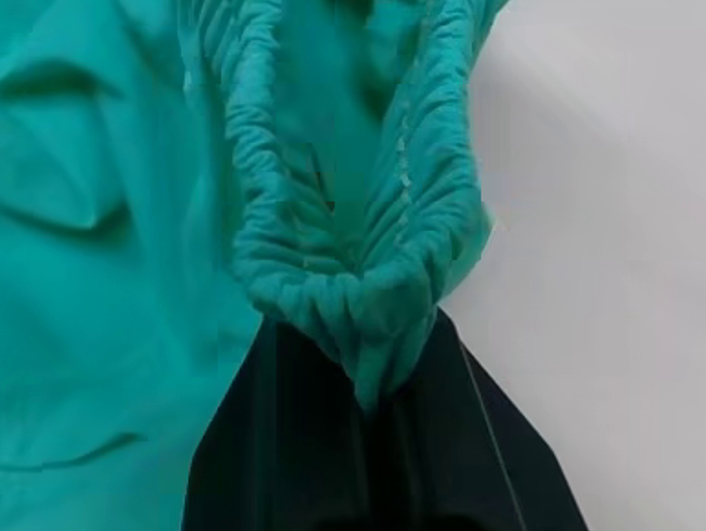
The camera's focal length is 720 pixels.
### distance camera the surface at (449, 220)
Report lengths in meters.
0.065 meters, roughly.

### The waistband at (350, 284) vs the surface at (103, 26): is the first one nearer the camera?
yes

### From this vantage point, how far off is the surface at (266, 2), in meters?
Depth: 0.074 meters.

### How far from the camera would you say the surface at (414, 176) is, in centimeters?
6.9 centimeters from the camera.

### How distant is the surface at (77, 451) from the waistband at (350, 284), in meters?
Roughly 0.082 meters.

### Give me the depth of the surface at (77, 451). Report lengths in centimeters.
Maybe 12.2 centimeters.

